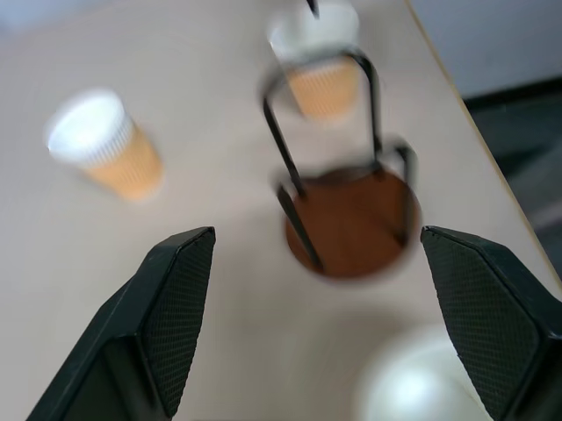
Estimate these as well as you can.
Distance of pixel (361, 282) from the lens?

Approx. 25 centimetres

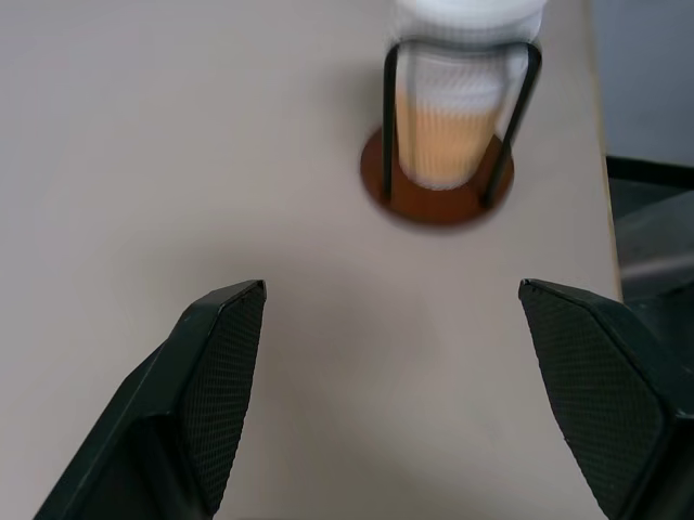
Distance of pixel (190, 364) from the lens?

Approx. 6 centimetres

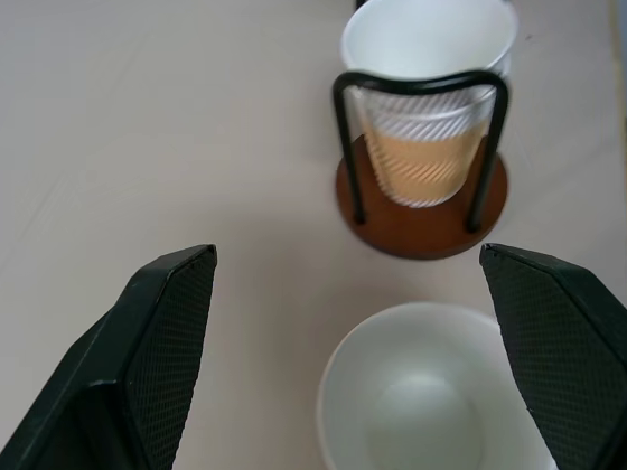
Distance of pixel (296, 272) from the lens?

Approx. 27 centimetres

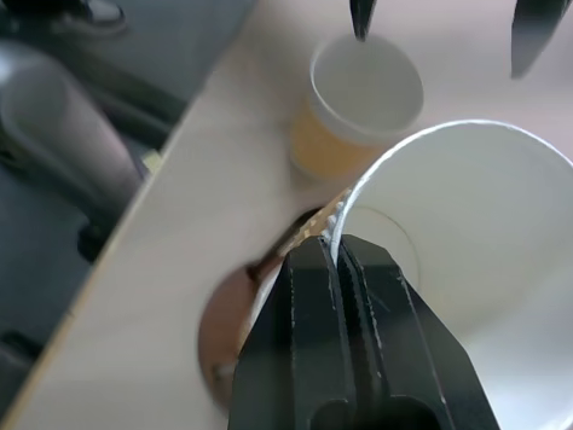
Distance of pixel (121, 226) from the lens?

Approx. 30 centimetres

